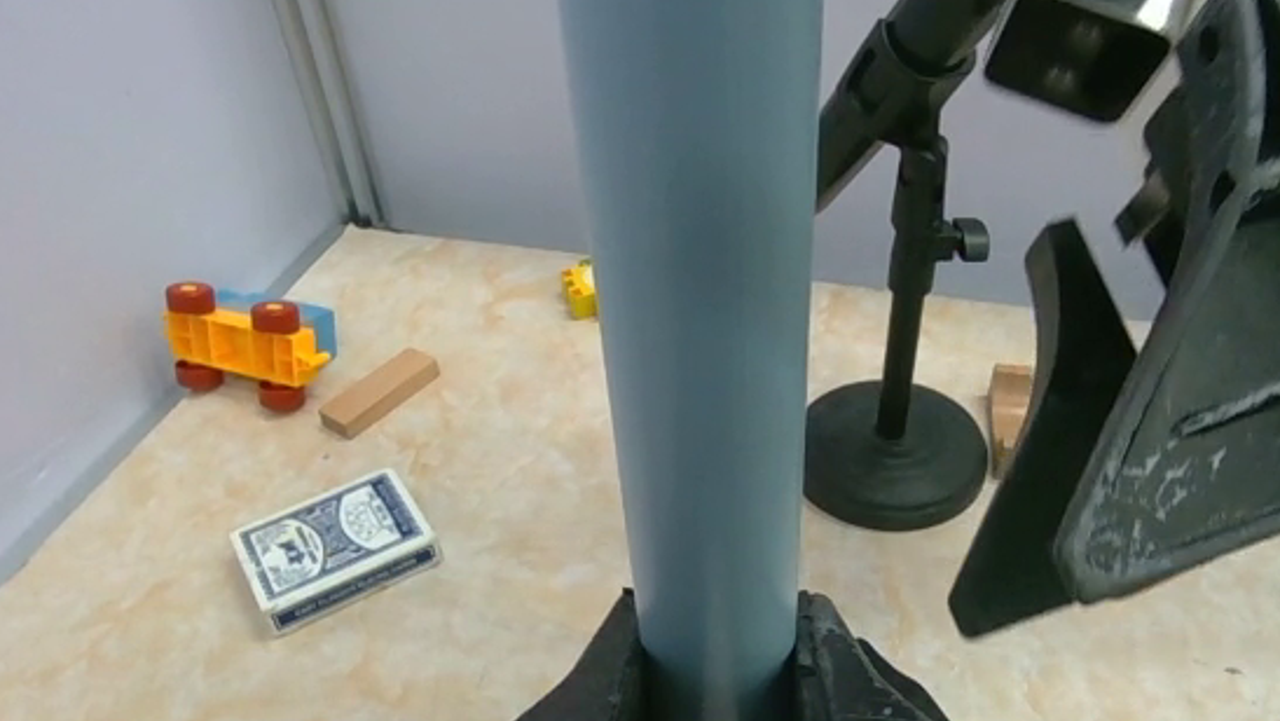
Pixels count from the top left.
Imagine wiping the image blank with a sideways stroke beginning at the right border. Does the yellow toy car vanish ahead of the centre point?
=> No
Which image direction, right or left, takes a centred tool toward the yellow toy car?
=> Left
